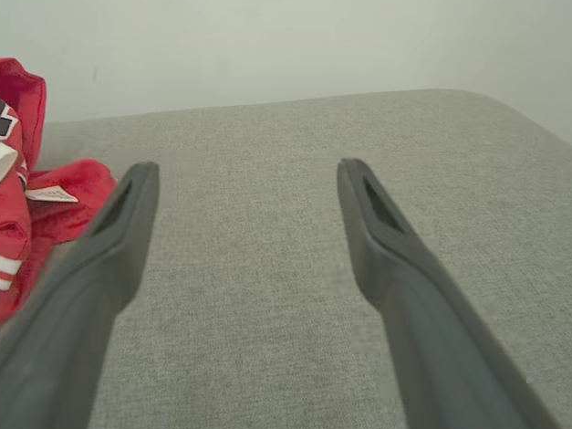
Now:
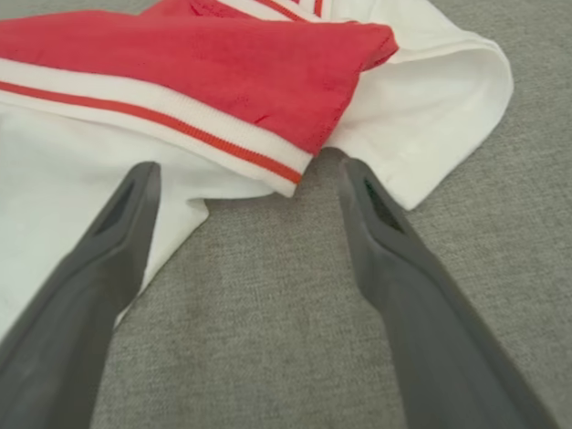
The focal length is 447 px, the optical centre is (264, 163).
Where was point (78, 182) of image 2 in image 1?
hidden
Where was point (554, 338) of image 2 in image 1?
[390, 381]
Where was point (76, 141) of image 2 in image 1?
hidden
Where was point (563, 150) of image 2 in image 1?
hidden
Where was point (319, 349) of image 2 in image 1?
[244, 381]
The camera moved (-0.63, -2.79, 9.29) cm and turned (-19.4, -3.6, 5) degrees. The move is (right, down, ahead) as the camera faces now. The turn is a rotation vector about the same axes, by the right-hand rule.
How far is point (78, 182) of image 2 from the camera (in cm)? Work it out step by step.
Same point in image 1: hidden, so can't triangulate
Depth by eye ≈ 15.7 cm
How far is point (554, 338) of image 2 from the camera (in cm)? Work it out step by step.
Same point in image 1: (390, 381)
Lens distortion: small
Corrected for the turn = (390, 381) rotated by (19.4, 3.6, -5) degrees = (419, 206)
Parallax in x = 419 - 554 = -135 px
Pixels from centre = 419 - 264 = 155 px
Depth = (focal length · move right - pixels from centre · move ahead) / parallax = (447 · (-0.63) - 155 · 9.29) / (-135) = (-281.61 - 1439.95) / (-135) = -1721.56 / (-135) = 12.8 cm
